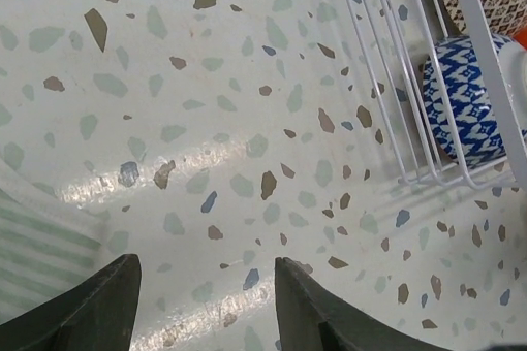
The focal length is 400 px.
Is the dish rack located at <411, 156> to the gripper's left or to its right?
right
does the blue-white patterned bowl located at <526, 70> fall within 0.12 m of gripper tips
no
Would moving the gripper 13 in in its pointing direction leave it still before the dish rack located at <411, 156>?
no
